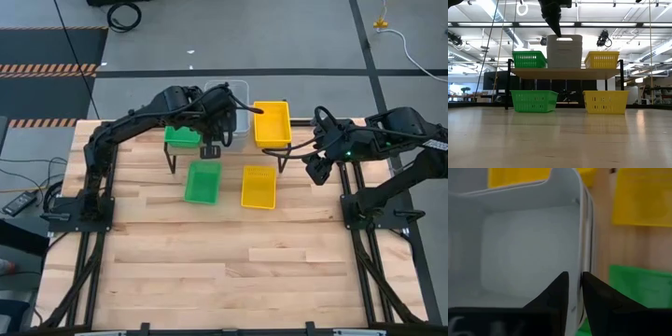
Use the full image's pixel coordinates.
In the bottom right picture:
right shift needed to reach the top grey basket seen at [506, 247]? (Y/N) N
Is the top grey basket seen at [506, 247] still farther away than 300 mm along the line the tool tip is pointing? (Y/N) N
